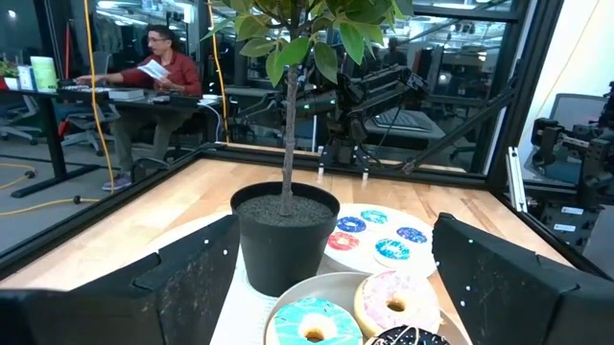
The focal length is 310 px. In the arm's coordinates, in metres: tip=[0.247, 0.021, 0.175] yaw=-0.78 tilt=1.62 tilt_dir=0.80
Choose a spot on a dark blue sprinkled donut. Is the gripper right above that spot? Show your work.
Dark blue sprinkled donut: pixel (410, 234)
Where the gripper would land: below the image
Gap right in the image ~ 0.157 m
Gap up in the image ~ 0.327 m
Image right, in the arm's axes = (cos(yaw), sin(yaw)) = (cos(-0.78), sin(-0.78)) = (0.711, -0.703)
Image up, in the arm's axes = (-sin(yaw), cos(yaw)) = (0.703, 0.711)
Move = gap right * image right + gap up * image up = 0.157 * (0.711, -0.703) + 0.327 * (0.703, 0.711) = (0.342, 0.122) m
Target = tip + move = (0.247, 0.021) + (0.342, 0.122) = (0.589, 0.143) m
Length of the move = sqrt(0.342**2 + 0.122**2) = 0.363 m
Lined up (within 0.02 m)? 0.363 >= 0.02, so no
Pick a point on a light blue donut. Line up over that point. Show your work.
Light blue donut: pixel (289, 317)
Where the gripper would land: below the image
Gap right in the image ~ -0.014 m
Gap up in the image ~ 0.125 m
Image right, in the arm's axes = (cos(yaw), sin(yaw)) = (cos(-0.78), sin(-0.78)) = (0.711, -0.703)
Image up, in the arm's axes = (-sin(yaw), cos(yaw)) = (0.703, 0.711)
Move = gap right * image right + gap up * image up = -0.014 * (0.711, -0.703) + 0.125 * (0.703, 0.711) = (0.078, 0.099) m
Target = tip + move = (0.247, 0.021) + (0.078, 0.099) = (0.325, 0.120) m
Length of the move = sqrt(0.078**2 + 0.099**2) = 0.126 m
Lined up before the move (within 0.02 m)? 0.126 >= 0.02, so no
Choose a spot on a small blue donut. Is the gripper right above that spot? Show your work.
Small blue donut: pixel (350, 224)
Where the gripper would land: below the image
Gap right in the image ~ 0.068 m
Gap up in the image ~ 0.345 m
Image right, in the arm's axes = (cos(yaw), sin(yaw)) = (cos(-0.78), sin(-0.78)) = (0.711, -0.703)
Image up, in the arm's axes = (-sin(yaw), cos(yaw)) = (0.703, 0.711)
Move = gap right * image right + gap up * image up = 0.068 * (0.711, -0.703) + 0.345 * (0.703, 0.711) = (0.291, 0.197) m
Target = tip + move = (0.247, 0.021) + (0.291, 0.197) = (0.538, 0.218) m
Length of the move = sqrt(0.291**2 + 0.197**2) = 0.351 m
Lined up (within 0.02 m)? 0.351 >= 0.02, so no
